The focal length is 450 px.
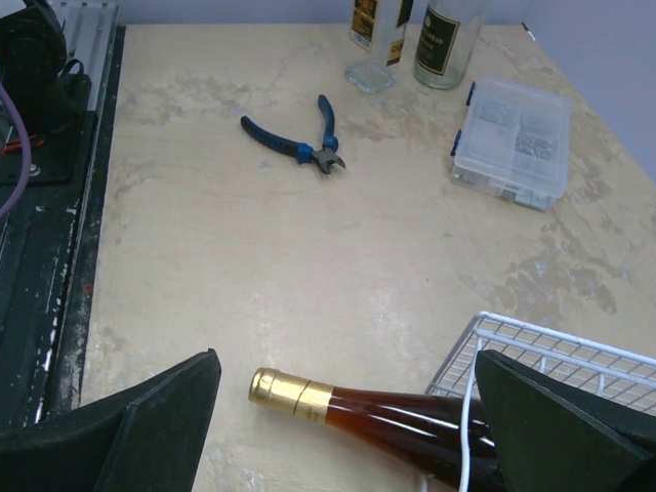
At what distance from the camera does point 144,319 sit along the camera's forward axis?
41.9 cm

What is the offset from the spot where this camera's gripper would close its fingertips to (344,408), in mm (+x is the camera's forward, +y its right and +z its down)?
(183, 6, 83)

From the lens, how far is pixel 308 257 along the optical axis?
0.471m

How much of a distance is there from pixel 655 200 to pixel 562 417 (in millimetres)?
630

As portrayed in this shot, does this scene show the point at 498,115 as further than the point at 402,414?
Yes

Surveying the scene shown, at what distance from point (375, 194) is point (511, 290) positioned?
0.626 feet

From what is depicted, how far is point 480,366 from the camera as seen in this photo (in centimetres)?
14.0

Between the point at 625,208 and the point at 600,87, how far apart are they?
0.242 m

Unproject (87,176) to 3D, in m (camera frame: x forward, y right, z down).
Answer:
(0.519, -0.272, -0.078)

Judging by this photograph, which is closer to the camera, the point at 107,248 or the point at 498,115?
the point at 107,248

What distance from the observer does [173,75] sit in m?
0.646

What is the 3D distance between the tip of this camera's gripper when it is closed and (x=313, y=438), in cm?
24.9

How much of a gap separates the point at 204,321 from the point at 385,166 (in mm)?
292

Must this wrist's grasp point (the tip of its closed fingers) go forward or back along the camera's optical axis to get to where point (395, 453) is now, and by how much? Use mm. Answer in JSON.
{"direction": "forward", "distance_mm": 172}

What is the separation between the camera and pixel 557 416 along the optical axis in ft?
0.287

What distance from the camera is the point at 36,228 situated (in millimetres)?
465

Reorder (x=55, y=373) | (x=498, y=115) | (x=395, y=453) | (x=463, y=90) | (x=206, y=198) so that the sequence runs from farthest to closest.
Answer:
(x=463, y=90), (x=498, y=115), (x=206, y=198), (x=55, y=373), (x=395, y=453)

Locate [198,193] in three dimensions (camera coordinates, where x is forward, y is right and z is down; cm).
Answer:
(51.6, -14.7, -6.0)

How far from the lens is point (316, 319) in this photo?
42.9cm

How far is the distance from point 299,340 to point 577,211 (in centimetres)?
38.7

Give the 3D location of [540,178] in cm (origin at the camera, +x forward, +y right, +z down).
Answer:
(51.4, 25.3, -8.0)

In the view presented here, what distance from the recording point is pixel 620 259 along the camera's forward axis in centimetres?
50.0

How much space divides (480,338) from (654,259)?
1.192 feet

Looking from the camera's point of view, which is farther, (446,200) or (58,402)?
(446,200)

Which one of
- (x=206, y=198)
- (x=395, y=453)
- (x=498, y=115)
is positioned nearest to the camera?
(x=395, y=453)

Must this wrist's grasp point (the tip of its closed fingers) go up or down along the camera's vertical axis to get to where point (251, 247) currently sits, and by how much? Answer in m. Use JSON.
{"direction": "up", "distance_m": 0.036}

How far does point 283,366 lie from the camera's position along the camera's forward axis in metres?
0.398
